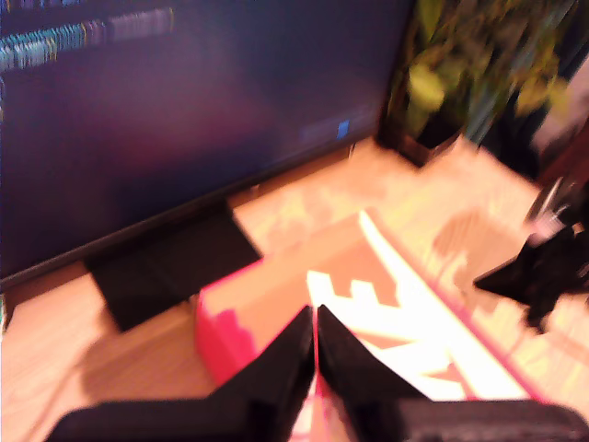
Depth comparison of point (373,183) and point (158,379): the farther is point (373,183).
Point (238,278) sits 37.5cm from the camera.
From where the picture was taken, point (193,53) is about 29.9cm away.
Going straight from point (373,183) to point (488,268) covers 20.6cm.
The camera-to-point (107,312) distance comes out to 45.4cm.
